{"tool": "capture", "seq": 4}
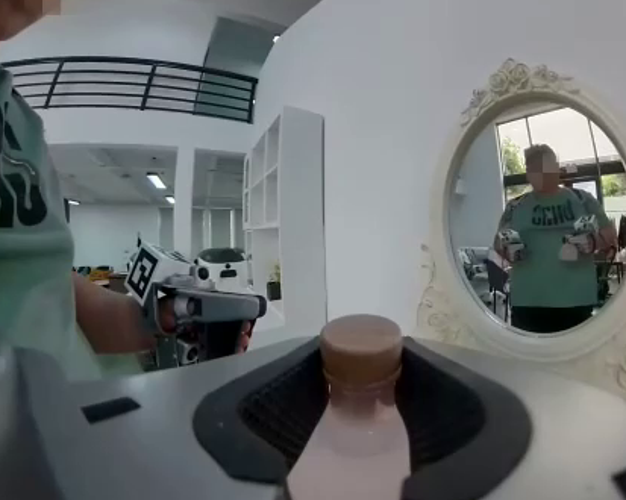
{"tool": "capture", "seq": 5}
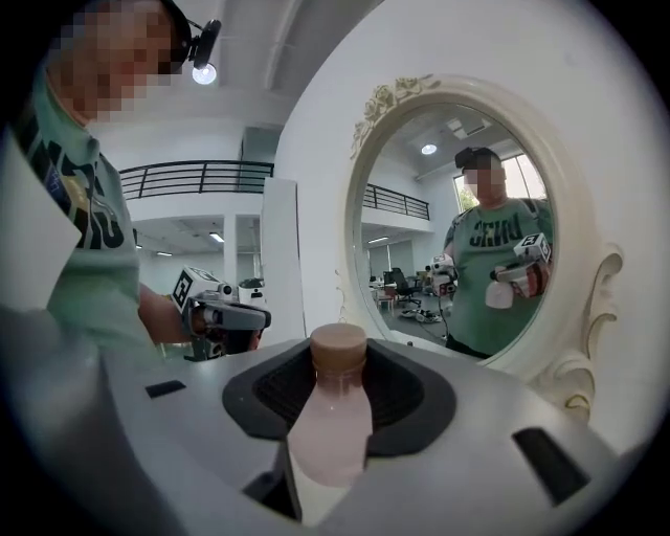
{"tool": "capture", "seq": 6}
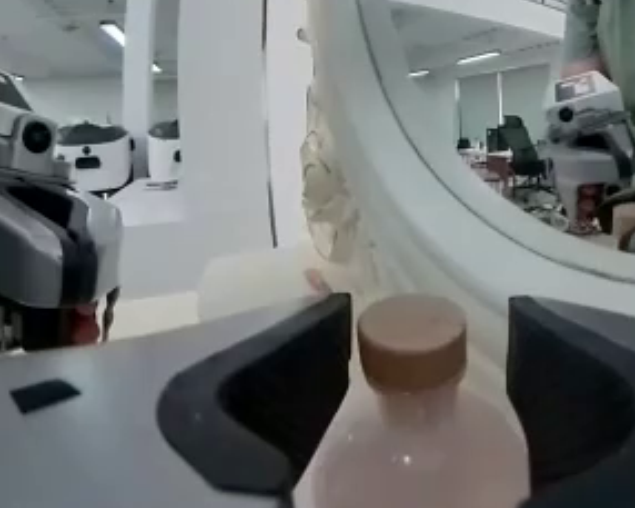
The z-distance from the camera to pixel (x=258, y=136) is 39.9 in.
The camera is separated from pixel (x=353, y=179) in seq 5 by 17.4 in.
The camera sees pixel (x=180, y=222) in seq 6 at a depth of 41.0 in.
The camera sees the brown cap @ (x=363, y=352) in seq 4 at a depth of 3.5 in.
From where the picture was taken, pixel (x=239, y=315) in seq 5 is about 8.1 in away.
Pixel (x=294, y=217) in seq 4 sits 47.4 in from the camera.
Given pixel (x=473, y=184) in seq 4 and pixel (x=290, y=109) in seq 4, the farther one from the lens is pixel (x=290, y=109) in seq 4.
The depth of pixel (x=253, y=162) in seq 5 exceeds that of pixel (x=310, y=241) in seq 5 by 94.9 in.
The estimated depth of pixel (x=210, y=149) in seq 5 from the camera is 114.3 in.
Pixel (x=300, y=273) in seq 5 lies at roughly 47.5 in from the camera.
